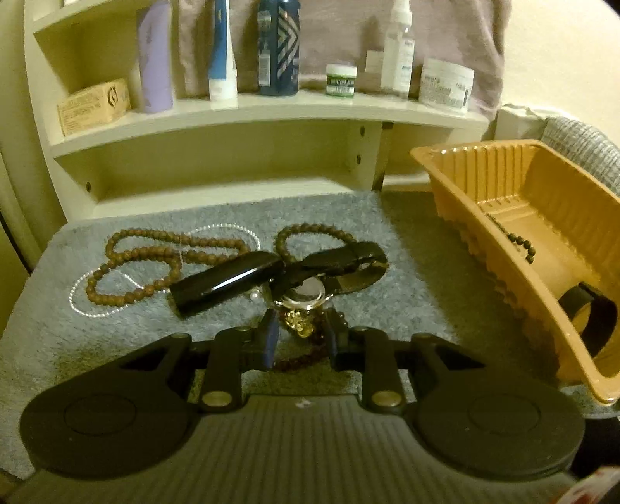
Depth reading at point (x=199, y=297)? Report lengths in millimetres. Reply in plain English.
165mm, roughly.
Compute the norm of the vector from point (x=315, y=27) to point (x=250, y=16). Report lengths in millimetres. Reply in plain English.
I'd say 71mm.
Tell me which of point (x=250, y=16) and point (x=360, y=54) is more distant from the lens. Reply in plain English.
Point (x=360, y=54) is further away.
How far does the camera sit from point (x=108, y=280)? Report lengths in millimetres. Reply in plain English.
Close to 188mm.
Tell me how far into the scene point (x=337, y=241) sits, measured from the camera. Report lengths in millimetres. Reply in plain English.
235mm.
